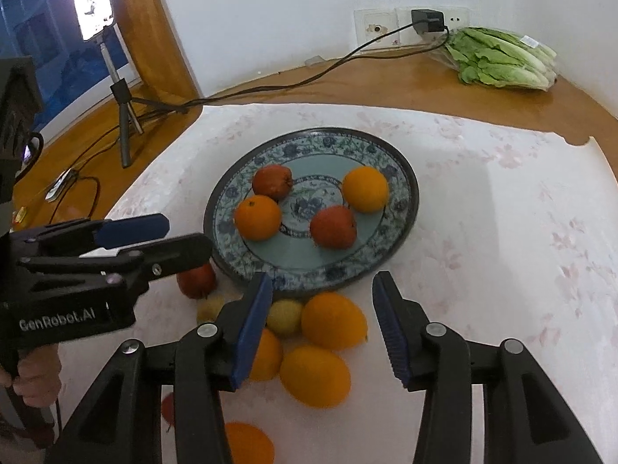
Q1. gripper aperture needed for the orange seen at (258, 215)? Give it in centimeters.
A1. I'd put it at 3.6 cm.

